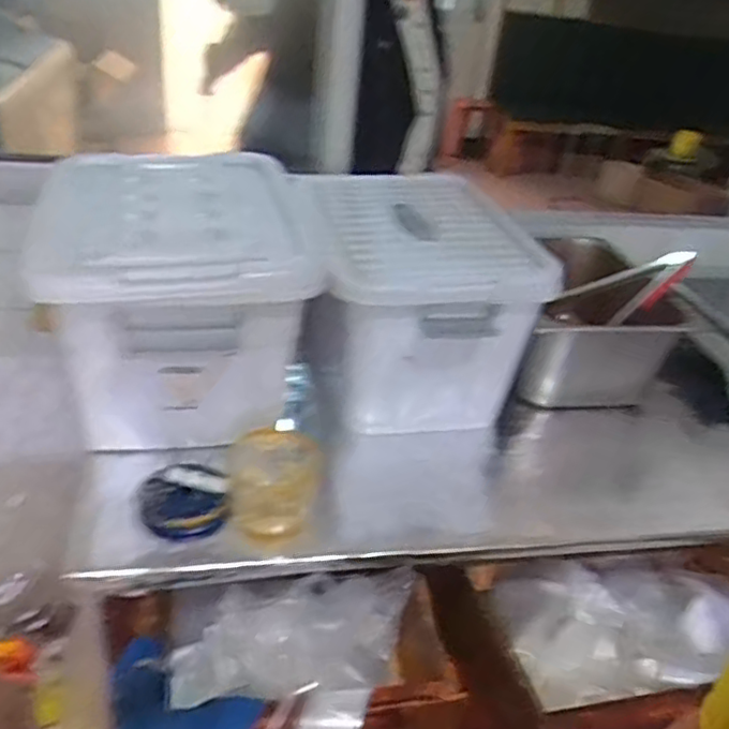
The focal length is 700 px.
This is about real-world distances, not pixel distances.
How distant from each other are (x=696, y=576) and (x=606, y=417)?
0.259 meters

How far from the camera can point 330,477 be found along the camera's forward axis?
0.810 metres

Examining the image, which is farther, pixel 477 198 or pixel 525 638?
pixel 477 198

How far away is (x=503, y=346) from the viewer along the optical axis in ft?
2.892

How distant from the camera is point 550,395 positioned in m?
1.056

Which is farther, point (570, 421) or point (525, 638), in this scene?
point (570, 421)

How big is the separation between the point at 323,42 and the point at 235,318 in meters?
0.519

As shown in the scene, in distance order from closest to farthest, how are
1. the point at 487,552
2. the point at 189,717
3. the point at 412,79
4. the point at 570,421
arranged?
the point at 189,717 < the point at 487,552 < the point at 570,421 < the point at 412,79

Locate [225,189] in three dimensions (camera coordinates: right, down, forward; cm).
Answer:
(-18.2, -23.0, 92.3)

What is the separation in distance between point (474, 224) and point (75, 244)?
1.736ft

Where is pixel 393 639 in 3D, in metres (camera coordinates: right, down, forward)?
(0.035, 0.324, 0.828)

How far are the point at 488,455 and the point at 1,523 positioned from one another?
79.9cm

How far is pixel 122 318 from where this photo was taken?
720mm

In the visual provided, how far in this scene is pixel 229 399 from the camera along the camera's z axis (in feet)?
2.918

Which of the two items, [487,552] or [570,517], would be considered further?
[570,517]

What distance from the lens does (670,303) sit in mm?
1188

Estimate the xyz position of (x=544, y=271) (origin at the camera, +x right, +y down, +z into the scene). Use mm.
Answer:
(227, -117, 888)

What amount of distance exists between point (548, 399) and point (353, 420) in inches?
12.38

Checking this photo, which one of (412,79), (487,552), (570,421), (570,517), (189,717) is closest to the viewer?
(189,717)

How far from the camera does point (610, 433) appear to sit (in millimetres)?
1083

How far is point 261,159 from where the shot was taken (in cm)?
107.0

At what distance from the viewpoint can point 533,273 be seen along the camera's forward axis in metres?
0.880

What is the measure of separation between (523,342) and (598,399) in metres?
0.257
